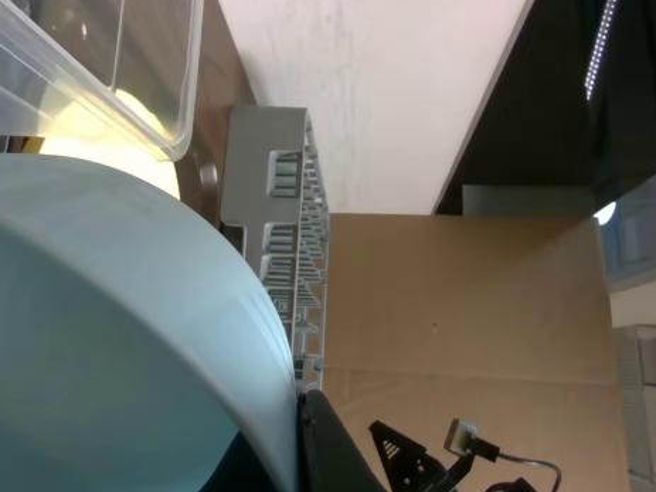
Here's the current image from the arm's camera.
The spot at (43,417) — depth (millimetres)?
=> 123 mm
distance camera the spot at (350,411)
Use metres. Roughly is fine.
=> 1.12 m
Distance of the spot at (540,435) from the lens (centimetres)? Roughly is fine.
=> 109 cm
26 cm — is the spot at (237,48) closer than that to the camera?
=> nope
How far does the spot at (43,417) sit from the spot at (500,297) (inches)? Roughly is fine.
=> 46 in
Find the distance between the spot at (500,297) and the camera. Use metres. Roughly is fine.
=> 1.17 m
